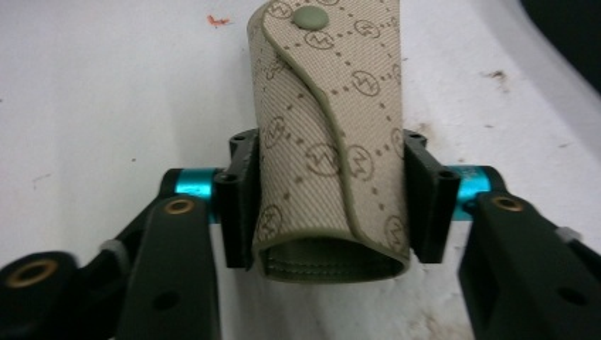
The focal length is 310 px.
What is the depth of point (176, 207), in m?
0.08
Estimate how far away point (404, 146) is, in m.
0.10
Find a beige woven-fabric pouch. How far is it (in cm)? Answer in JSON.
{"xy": [330, 233], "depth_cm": 8.0}
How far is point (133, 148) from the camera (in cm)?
15.4
